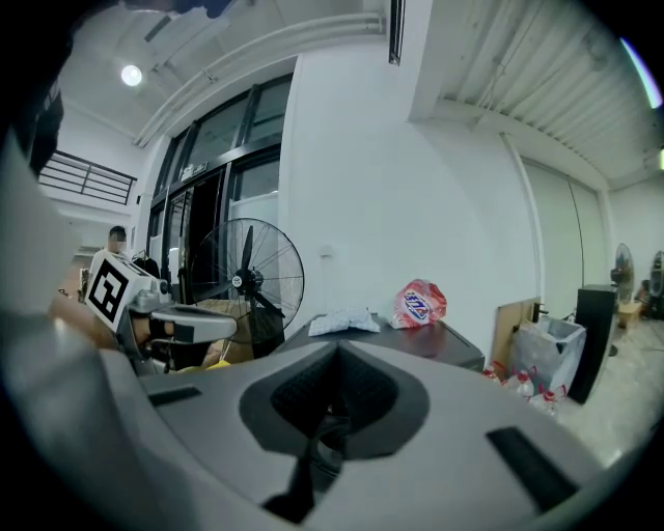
Q1. What's the distance from my viewpoint to the spot at pixel [440, 167]? Tell me briefly.
A1. The distance between the lens and the spot at pixel [440, 167] is 100.7 centimetres.

Q2. Tell me how far into the scene the spot at pixel [385, 135] sits, measured from the camera. Tell me briefly.
A2. The camera is separated from the spot at pixel [385, 135] by 108.1 centimetres.

Q3. How far do you reckon the spot at pixel [440, 167] is from the spot at pixel [383, 207]? Tell me briefly.
A3. From the spot at pixel [440, 167] to the spot at pixel [383, 207] it is 62.6 centimetres.

Q4. From the camera, how far is the spot at pixel [466, 171]? Tell me briefly.
A4. Looking through the camera, the spot at pixel [466, 171] is about 97.0 centimetres away.

Q5. Determine whether the spot at pixel [391, 197] is positioned at a distance of less than 40 centimetres from the camera. Answer yes or no.
A5. no

Q6. Judge whether the spot at pixel [383, 207] lies more than 200 centimetres away from the camera. Answer yes or no.
A6. no

Q7. Find the depth of the spot at pixel [432, 151]. Tell me briefly.
A7. In camera coordinates, the spot at pixel [432, 151] has a depth of 101.8 centimetres.

